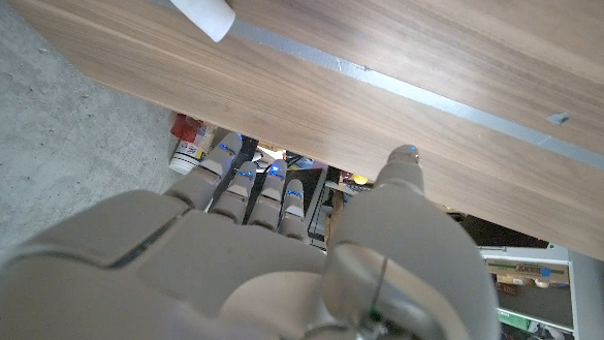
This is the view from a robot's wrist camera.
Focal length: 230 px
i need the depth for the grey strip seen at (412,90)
around 24.5cm
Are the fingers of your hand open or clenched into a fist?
My hand is open, with the fingers extended and the thumb held apart.
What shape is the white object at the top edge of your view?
The part in view looks roughly cylindrical, like a tube with a rounded end.
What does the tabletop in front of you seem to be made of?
It seems to be made of wood or a wood-effect laminate.
